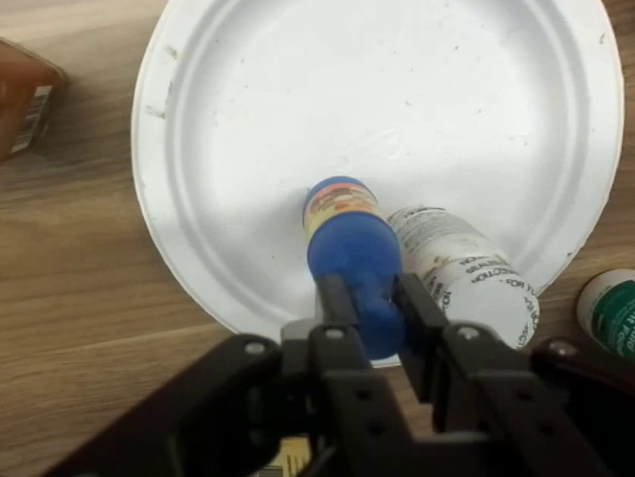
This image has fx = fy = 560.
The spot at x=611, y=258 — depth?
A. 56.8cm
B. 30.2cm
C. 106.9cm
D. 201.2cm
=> B
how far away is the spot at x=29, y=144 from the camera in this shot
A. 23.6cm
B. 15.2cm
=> A
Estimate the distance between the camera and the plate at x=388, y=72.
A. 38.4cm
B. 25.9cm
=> B
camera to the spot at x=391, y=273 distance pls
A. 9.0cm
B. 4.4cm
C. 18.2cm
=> C
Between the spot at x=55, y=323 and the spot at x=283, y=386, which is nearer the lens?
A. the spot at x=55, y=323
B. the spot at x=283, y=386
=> B
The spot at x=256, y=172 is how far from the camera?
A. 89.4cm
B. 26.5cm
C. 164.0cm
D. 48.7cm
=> B
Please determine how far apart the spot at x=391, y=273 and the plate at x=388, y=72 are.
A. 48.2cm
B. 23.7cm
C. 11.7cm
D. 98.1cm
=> C
